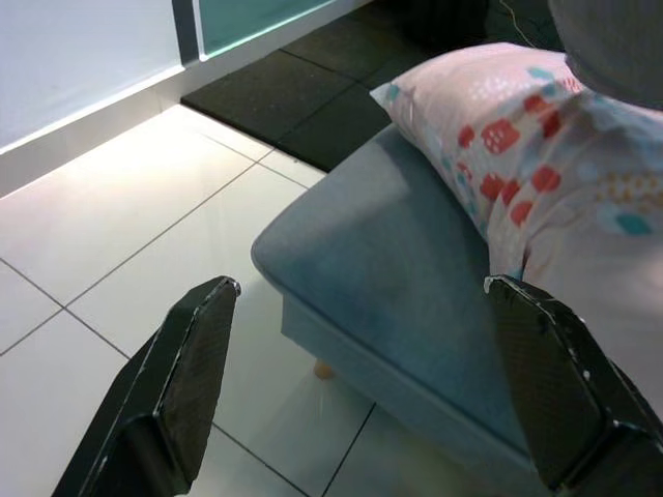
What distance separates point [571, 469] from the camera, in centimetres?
Point [571, 469] sits about 7.3 centimetres away.

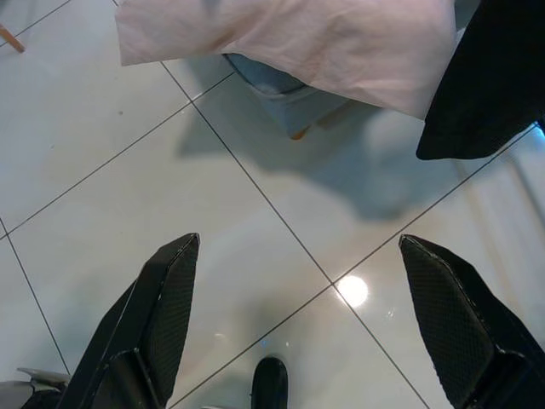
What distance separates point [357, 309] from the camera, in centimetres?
Point [357, 309] sits about 70.5 centimetres away.

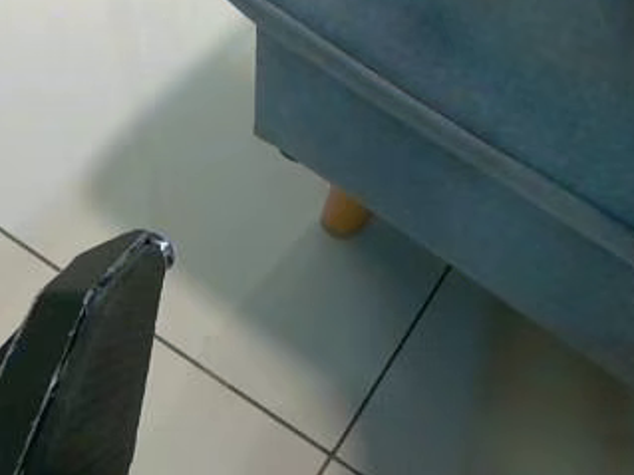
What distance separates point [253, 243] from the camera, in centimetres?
Point [253, 243] sits about 75.4 centimetres away.

